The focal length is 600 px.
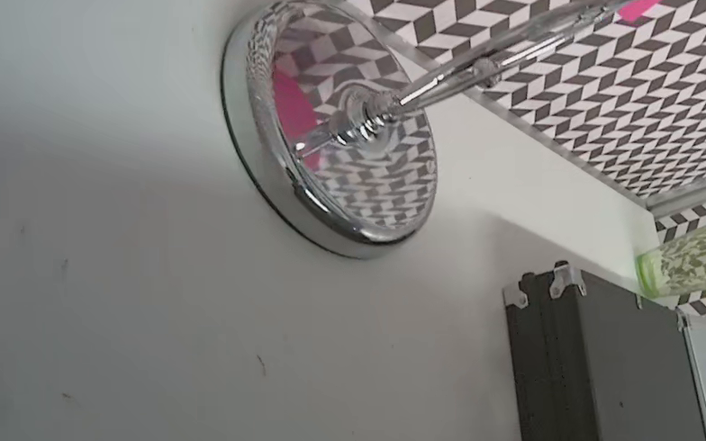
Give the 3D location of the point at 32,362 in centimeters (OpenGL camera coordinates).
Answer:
(-10.6, -4.5, -26.4)

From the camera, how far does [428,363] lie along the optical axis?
0.43m

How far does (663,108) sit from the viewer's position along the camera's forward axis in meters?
0.65

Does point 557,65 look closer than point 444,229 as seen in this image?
No

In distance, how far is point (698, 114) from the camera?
665mm

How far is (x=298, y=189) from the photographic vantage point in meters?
0.36

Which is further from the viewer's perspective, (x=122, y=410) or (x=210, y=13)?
(x=210, y=13)

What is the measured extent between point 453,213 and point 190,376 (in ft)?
0.88

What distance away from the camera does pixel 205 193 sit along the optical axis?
339 millimetres

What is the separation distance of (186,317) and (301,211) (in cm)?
8.3

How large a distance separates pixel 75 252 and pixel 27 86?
0.07 metres

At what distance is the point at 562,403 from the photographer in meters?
0.44

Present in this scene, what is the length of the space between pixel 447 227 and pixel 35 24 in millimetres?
301

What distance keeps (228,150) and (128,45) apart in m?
0.07

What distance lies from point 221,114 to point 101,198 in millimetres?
84

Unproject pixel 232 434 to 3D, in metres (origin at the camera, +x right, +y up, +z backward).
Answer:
(-0.048, -0.089, -0.311)

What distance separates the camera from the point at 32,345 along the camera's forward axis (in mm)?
265

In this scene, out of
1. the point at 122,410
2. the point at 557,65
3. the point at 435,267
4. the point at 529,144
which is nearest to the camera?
the point at 122,410

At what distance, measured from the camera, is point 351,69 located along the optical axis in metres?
0.42

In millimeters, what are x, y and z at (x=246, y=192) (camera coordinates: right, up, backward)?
(-52, 15, -357)

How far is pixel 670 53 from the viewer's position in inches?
22.27

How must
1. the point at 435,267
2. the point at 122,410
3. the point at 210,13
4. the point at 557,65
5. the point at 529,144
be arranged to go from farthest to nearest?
the point at 529,144
the point at 557,65
the point at 435,267
the point at 210,13
the point at 122,410

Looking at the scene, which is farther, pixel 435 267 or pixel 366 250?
pixel 435 267
